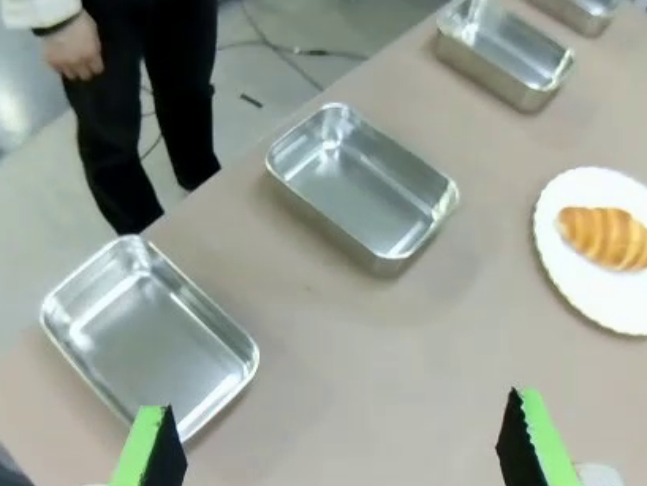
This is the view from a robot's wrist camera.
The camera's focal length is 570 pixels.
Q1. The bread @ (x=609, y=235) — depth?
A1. The depth is 0.591 meters.

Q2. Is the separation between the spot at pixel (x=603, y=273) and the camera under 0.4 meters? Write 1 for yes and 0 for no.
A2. 0

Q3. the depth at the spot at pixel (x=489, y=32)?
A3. 0.793 meters or so.

